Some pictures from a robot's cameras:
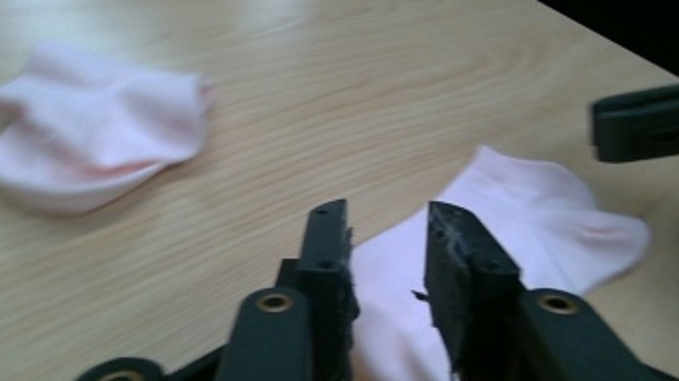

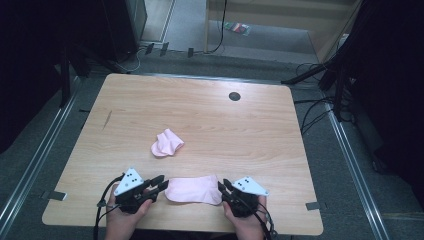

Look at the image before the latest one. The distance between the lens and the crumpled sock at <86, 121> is 7.0 inches.
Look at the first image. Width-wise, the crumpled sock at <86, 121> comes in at 3.2 inches.
